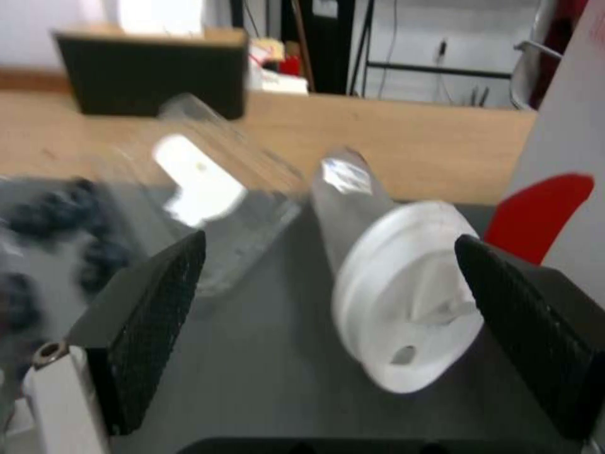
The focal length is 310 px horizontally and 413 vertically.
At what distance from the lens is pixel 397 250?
146mm

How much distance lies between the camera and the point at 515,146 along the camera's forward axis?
44.4 cm

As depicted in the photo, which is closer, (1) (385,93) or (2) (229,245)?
(2) (229,245)

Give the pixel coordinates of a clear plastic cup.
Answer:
(391,303)

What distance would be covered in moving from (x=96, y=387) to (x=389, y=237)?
0.404 feet

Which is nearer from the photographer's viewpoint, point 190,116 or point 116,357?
point 116,357

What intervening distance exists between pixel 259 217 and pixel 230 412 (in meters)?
0.124

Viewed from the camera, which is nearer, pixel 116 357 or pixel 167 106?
pixel 116 357

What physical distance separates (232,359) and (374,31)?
252.4 cm

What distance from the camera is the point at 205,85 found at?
405 millimetres

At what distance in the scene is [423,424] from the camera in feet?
0.591

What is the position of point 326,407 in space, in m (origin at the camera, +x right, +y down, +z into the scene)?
(0.014, 0.080, 0.183)

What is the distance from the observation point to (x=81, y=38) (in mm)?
378

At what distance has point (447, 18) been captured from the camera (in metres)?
2.230

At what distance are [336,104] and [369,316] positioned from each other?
1.287 feet

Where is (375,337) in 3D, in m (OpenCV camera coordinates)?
(0.037, 0.042, 0.154)

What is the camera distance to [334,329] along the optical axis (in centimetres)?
21.7

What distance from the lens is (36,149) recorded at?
0.352 m
